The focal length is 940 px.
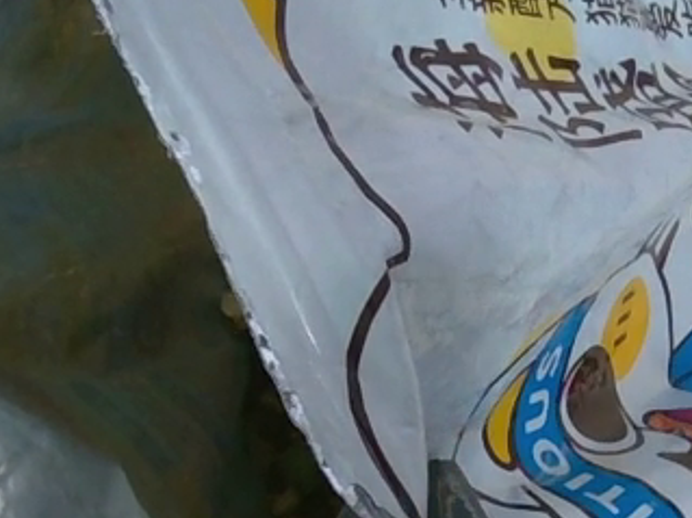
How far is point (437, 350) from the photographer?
0.462 ft

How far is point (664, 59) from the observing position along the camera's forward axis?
0.219 m

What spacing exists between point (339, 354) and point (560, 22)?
114 millimetres

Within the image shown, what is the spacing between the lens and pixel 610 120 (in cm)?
19.5

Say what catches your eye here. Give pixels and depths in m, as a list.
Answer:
- bag (500,146): 0.167 m

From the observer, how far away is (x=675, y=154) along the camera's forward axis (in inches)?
7.87

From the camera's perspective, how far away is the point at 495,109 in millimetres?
173

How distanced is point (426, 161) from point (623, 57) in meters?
0.081

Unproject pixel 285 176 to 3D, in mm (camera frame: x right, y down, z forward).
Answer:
(-8, -11, 127)

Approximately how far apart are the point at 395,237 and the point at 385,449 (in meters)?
0.037

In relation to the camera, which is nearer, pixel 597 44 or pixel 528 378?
pixel 528 378

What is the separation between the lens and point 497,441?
0.155 m

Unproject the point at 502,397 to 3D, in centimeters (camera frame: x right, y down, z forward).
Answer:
(2.6, 2.3, 15.4)

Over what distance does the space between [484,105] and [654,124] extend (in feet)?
0.170

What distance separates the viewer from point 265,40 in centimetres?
14.2

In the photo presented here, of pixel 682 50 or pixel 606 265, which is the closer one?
pixel 606 265

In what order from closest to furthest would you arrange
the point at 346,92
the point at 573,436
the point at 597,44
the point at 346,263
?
1. the point at 346,263
2. the point at 346,92
3. the point at 573,436
4. the point at 597,44

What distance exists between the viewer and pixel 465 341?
0.476 ft
